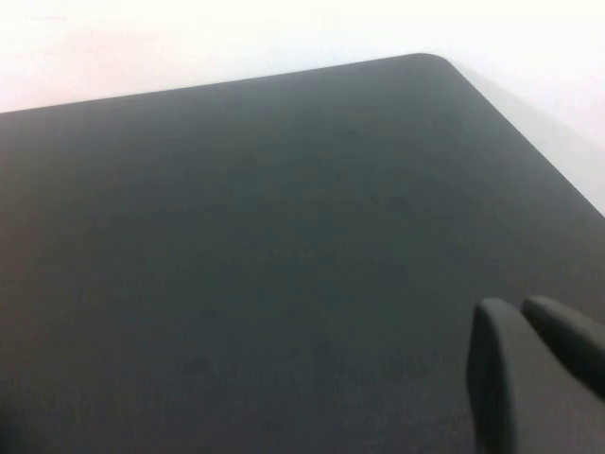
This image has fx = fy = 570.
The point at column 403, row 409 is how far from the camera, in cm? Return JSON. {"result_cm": 32.0}
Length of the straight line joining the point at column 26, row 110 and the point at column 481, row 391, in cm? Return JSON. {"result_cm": 59.8}
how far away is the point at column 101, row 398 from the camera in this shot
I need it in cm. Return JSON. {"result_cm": 32.8}
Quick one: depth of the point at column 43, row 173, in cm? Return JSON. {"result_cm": 50.3}
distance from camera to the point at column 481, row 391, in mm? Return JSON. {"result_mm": 107}
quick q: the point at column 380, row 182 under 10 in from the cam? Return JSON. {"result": false}
